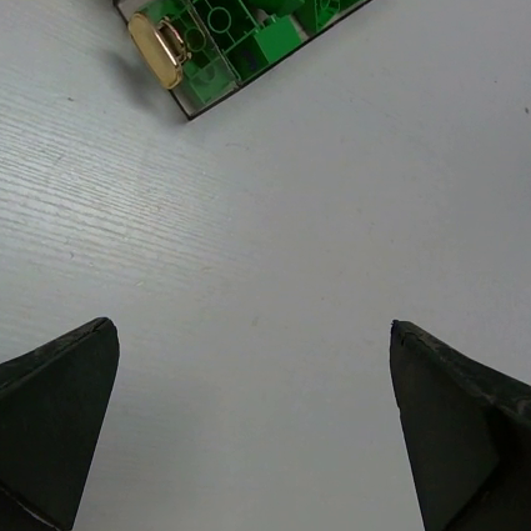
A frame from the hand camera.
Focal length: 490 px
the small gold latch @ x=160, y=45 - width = 0.9 inches.
